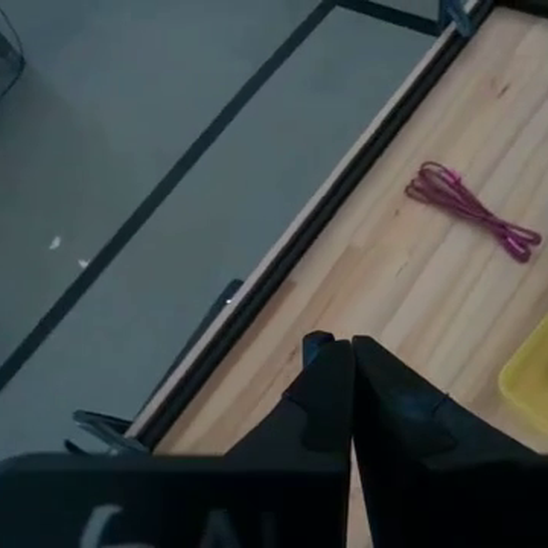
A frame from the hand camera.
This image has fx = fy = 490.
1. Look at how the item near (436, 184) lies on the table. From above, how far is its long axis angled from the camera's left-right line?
44°
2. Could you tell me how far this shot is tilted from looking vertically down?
29°
